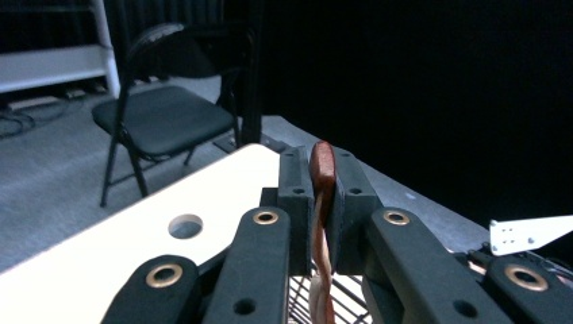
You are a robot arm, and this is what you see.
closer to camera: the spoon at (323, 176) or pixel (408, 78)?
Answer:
The spoon at (323, 176)
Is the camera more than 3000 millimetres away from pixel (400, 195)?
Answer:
No
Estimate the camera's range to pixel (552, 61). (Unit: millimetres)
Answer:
892 millimetres
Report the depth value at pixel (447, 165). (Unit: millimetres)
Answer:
1220 millimetres
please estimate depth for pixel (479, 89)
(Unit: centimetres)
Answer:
103.7 centimetres
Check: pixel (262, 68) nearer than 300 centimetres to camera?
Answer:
Yes
